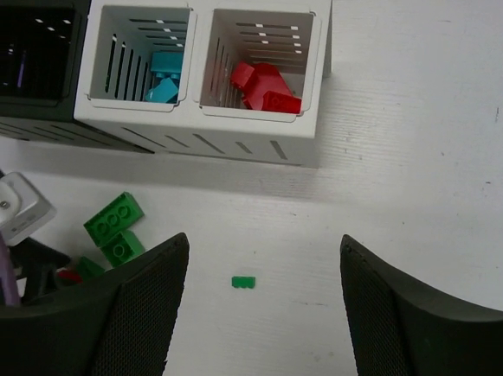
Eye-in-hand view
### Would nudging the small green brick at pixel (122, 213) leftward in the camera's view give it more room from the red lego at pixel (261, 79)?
yes

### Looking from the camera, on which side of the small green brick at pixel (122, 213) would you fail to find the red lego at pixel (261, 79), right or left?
left

